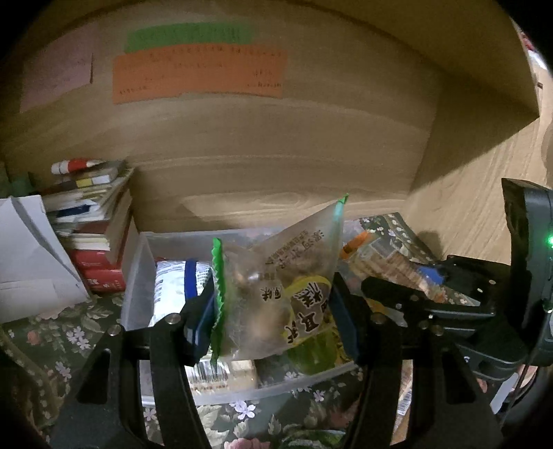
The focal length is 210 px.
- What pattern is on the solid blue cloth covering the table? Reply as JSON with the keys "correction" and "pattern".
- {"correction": "The cloth is not solid blue; it is dark with a print", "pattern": "flowers and leaves"}
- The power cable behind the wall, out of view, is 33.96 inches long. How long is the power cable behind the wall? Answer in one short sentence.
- The power cable is 33.96 inches long.
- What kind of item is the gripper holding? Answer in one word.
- Bag
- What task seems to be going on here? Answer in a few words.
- Moving packaged items at a bin
- Tell me: the spot at pixel (292,319) or the spot at pixel (330,67), which is nearer the camera?
- Comparing the spot at pixel (292,319) with the spot at pixel (330,67), the nearer to the camera is the spot at pixel (292,319).
- Using depth, how far is the orange paper note at (200,73) from the spot at pixel (193,232)?
- The straight-line distance between the orange paper note at (200,73) and the spot at pixel (193,232) is 6.8 inches.
- Are the camera and the orange paper note at (200,73) separated by more than 4.9 inches?
- Yes
- What distance is the spot at pixel (130,137) from the camera at?
- The range from the camera to the spot at pixel (130,137) is 7.5 inches.
